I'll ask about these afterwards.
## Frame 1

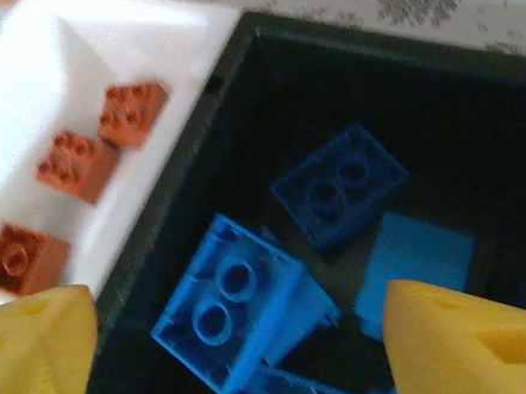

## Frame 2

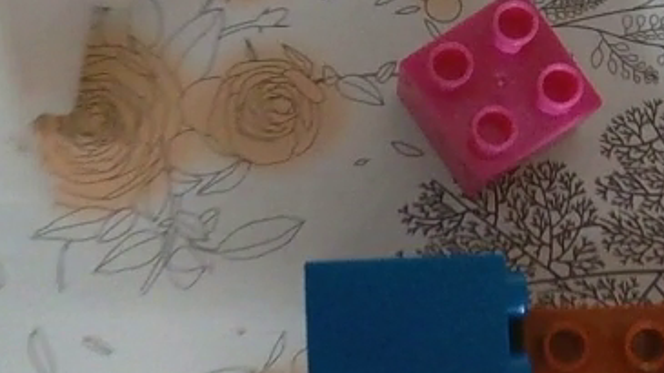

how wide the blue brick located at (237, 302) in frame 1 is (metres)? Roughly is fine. 0.04
